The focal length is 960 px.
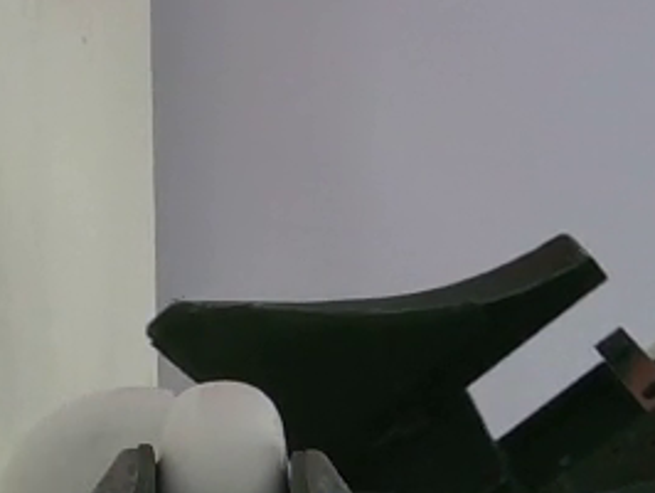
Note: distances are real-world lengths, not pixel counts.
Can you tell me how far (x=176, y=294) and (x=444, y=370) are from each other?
55.6 cm

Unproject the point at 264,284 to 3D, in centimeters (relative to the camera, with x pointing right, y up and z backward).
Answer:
(-5.3, -3.3, -79.8)

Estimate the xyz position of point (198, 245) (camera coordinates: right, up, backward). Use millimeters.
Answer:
(-109, 0, -801)

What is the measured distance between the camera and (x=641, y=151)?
2.595ft

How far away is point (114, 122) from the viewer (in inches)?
24.73

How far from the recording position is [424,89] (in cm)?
80.1

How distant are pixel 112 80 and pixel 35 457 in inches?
19.71

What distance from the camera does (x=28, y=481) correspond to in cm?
15.1

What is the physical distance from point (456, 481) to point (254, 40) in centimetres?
61.1

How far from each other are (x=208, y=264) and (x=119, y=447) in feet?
2.141

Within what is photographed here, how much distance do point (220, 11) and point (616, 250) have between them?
375 millimetres

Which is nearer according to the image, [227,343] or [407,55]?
[227,343]

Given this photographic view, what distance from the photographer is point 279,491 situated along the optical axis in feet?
0.457

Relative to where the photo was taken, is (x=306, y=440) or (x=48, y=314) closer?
(x=306, y=440)

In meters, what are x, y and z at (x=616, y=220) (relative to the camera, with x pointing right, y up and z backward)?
(0.227, 0.018, -0.790)

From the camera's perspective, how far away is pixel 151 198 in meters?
0.736

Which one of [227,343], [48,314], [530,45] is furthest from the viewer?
[530,45]

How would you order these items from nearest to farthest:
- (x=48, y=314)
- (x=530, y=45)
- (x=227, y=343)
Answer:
(x=227, y=343), (x=48, y=314), (x=530, y=45)

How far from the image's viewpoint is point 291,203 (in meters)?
0.800

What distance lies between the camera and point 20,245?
44.4cm

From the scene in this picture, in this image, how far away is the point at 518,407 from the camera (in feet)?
2.562

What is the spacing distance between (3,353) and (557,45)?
1.775 ft
